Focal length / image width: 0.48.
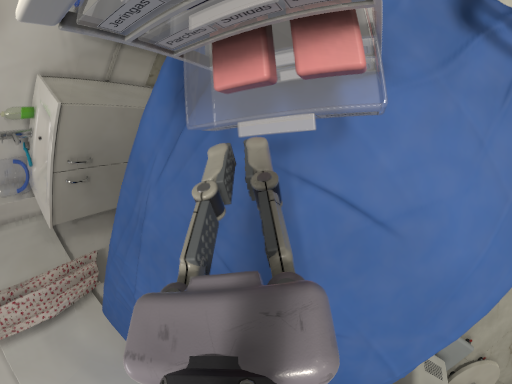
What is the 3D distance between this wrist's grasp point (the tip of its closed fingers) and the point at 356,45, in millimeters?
125

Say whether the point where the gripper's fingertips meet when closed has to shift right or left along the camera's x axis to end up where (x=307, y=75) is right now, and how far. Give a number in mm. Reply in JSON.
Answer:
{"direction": "right", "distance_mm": 48}

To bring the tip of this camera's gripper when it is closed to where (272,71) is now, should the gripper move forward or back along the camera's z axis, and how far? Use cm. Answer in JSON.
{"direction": "forward", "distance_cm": 5.6}

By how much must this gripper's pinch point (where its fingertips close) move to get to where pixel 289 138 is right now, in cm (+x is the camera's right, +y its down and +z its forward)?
(5.4, -5.9, 19.7)

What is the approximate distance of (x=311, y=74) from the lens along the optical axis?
17.0 cm

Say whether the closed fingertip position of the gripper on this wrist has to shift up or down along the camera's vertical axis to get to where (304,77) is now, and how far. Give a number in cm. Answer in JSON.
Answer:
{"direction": "up", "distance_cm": 7.7}

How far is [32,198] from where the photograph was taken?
3.143 feet

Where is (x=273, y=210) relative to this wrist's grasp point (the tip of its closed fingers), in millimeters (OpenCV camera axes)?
(15, 19, -39)

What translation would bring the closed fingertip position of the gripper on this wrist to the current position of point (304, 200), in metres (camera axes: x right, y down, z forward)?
(0.075, 0.024, 0.204)

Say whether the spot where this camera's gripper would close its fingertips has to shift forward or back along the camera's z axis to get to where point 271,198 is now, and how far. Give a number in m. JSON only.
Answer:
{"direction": "back", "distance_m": 0.034}

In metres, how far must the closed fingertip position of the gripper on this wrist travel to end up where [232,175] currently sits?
0.005

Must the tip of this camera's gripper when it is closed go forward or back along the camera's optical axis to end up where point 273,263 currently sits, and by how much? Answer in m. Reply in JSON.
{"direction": "back", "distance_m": 0.052}

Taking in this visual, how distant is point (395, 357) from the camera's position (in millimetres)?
301

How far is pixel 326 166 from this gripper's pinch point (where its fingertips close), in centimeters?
20.9

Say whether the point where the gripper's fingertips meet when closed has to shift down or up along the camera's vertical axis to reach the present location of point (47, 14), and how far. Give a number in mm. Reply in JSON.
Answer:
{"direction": "up", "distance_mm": 86}

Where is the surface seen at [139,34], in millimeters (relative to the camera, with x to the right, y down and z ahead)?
(-82, -111, 137)

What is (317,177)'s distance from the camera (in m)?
0.316

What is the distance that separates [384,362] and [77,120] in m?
1.169

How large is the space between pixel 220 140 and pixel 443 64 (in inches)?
13.26

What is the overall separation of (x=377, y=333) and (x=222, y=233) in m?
0.305
